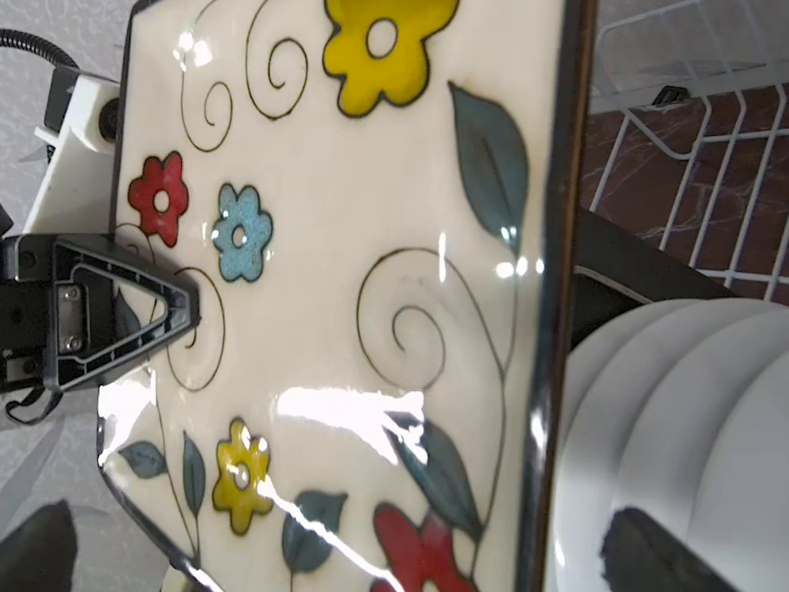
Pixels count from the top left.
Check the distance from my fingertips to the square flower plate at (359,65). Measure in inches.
4.4 in
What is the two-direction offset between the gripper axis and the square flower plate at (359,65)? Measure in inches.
0.4 in to the right / 2.2 in up
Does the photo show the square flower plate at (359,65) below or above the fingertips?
above
